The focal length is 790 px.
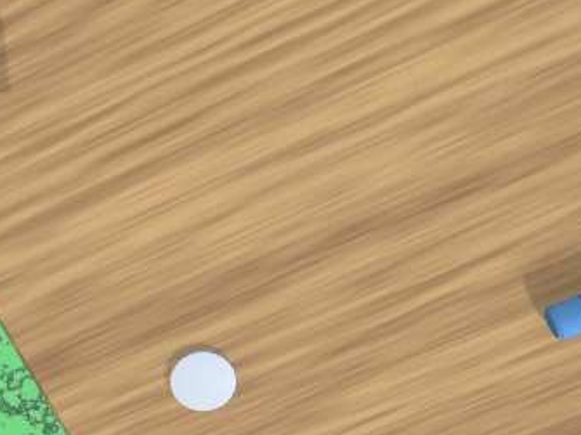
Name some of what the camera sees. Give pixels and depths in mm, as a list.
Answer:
- coin (203, 380): 230 mm

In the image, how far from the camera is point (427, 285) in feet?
0.759

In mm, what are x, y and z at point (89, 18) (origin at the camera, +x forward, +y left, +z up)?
(199, 52, 51)

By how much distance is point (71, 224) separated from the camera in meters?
0.214

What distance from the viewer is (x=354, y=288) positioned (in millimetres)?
229

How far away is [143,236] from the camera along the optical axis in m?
0.217

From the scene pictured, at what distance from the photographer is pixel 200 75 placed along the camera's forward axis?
207mm

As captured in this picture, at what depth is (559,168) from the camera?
8.89 inches

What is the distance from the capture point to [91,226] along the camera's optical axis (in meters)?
0.215

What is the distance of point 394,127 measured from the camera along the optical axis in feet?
0.712
